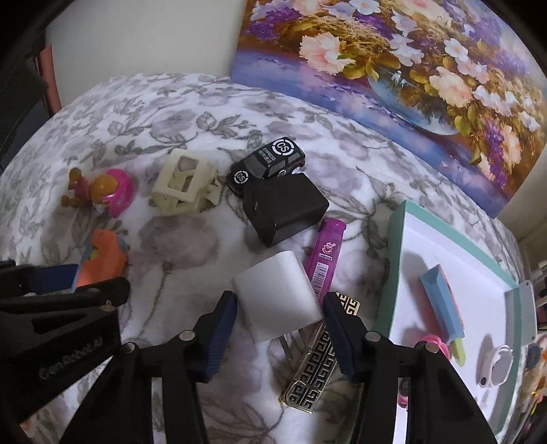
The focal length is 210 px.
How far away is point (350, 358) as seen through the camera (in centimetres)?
6.5

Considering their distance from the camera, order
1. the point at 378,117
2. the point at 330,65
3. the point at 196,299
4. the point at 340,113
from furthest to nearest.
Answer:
the point at 340,113, the point at 378,117, the point at 330,65, the point at 196,299

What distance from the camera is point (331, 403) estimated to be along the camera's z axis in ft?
0.350

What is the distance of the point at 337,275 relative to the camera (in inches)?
6.02

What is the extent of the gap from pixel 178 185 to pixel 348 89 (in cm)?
29.0

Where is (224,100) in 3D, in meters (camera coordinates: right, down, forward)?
(-0.079, -0.209, 0.257)

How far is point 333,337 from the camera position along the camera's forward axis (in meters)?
0.088

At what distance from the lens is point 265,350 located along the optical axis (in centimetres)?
12.0

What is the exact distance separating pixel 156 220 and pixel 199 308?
0.081 metres

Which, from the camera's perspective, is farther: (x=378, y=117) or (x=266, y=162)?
(x=378, y=117)

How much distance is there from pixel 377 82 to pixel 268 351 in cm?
36.3

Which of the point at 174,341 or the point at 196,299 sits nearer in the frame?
the point at 174,341

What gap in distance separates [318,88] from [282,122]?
11.1 cm

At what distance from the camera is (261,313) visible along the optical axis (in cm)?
10.3

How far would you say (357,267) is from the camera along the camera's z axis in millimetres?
159

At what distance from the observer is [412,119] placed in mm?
240

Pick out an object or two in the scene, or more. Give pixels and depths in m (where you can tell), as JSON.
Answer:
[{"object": "flower painting", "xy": [392, 68]}, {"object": "black toy car", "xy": [266, 166], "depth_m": 0.160}, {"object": "white charger cube", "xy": [278, 295], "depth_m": 0.105}, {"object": "gold-patterned black lighter", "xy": [318, 362], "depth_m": 0.108}, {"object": "black adapter", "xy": [284, 208], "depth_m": 0.139}, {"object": "teal-rimmed white tray", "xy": [396, 260], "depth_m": 0.137}]

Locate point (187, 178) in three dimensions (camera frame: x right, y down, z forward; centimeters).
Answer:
(-7.2, -4.9, 15.2)
